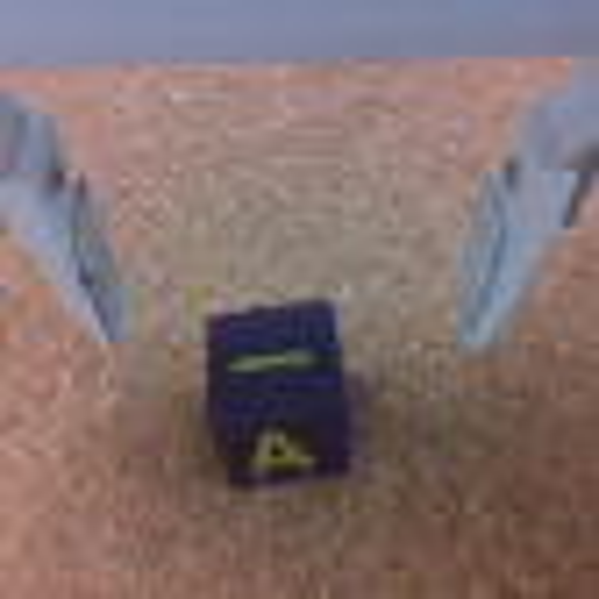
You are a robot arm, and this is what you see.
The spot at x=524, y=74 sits 0.31 metres from the camera.
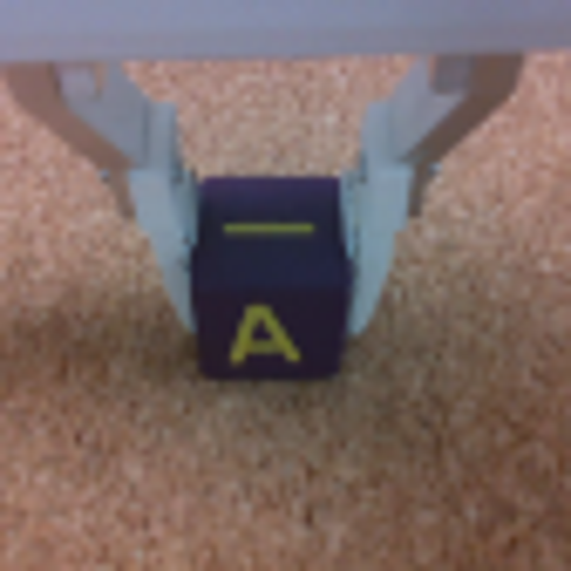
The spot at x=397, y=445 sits 0.17 metres from the camera.
